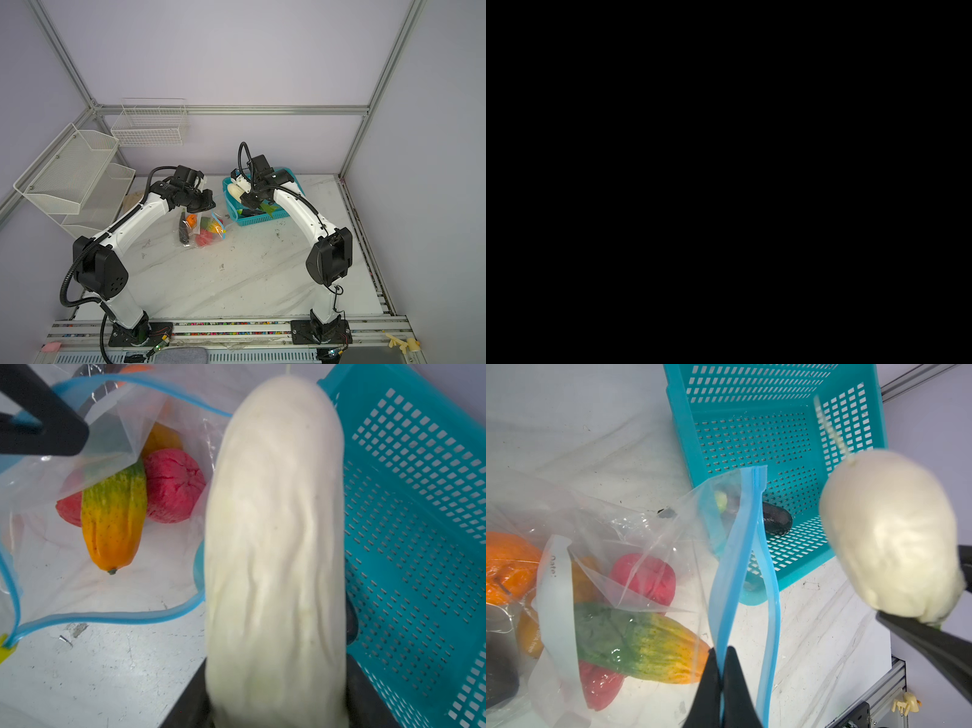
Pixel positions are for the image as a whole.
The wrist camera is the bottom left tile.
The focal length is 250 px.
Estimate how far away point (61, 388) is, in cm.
10.1
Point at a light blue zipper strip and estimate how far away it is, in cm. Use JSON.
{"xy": [99, 618], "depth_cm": 27.6}
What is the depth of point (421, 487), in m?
0.304
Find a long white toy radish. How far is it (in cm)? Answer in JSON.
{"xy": [275, 541], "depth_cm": 6.3}
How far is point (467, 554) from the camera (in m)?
0.323
